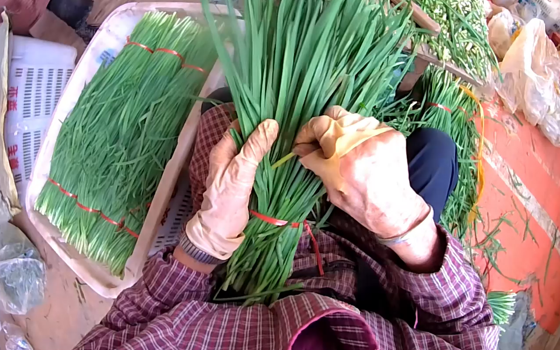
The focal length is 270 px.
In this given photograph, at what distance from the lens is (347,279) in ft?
1.140

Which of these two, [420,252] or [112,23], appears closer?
[420,252]

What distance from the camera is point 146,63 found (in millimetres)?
556

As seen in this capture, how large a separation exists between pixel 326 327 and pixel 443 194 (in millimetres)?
310

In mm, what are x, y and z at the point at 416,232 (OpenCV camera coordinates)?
(125, 52, 219)

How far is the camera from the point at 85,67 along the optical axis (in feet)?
1.860

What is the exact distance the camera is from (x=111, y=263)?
481 millimetres

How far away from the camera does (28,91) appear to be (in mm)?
577

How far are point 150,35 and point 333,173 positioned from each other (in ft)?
2.019

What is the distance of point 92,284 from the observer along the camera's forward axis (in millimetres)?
423

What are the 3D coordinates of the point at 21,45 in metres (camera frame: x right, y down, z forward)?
(-0.814, -0.428, 0.481)

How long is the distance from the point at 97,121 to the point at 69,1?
3.134 feet

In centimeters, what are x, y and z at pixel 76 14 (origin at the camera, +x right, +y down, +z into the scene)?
(-95.7, -79.2, 84.9)

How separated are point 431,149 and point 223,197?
0.334 meters

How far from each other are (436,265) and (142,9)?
32.23 inches

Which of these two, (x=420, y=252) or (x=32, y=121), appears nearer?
(x=420, y=252)

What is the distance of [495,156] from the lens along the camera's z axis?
69.6cm

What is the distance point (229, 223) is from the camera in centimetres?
25.7

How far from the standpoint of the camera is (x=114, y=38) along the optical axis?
2.076 ft

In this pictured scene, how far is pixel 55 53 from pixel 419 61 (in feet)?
3.853
